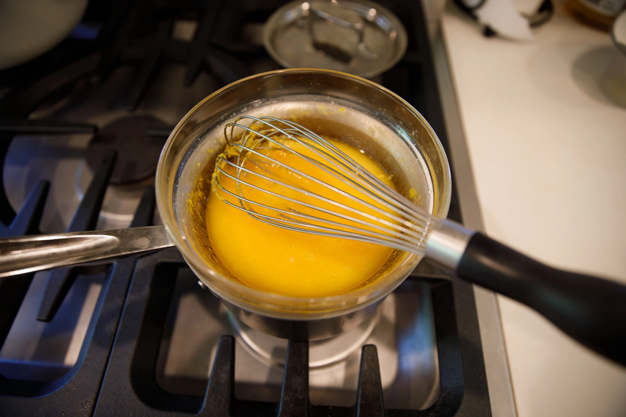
> Before I do anything, I need to know how wide the lemon curd is. Give it in cm.
12
> What's the actual width across the burner cap in cm?
8
> Of the lemon curd and the burner cap, which sits deeper in the scene?
burner cap
> Depth estimate for the wire whisk, please. Give it in cm.
31
> The wire whisk: how wide in cm?
6
